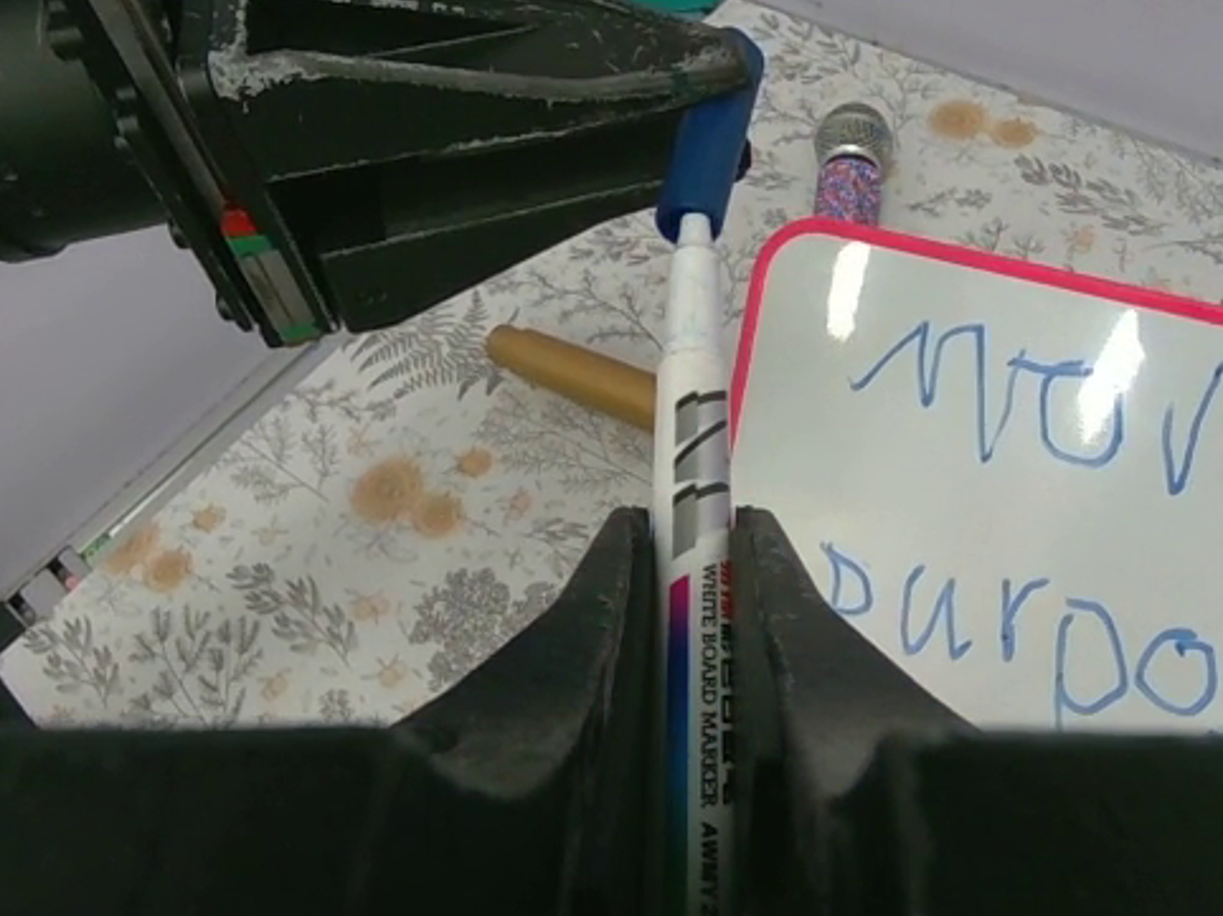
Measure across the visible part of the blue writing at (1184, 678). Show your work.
Real size ≈ 2.7 cm
Opposite edges: (1150, 643), (1209, 703)
Size in the image = √((1209 - 1150)² + (703 - 643)²) = 84 px
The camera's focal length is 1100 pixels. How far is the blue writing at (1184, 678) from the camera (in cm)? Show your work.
Distance = focal length · real size / size in the image = 1100 · 2.7 / 84 = 35.4 cm
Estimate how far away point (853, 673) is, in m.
0.089
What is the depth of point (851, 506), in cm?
41.7
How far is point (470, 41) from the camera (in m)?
0.186
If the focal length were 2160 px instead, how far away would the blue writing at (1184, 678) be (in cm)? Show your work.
Distance = focal length · real size / size in the image = 2160 · 2.7 / 84 = 69.4 cm
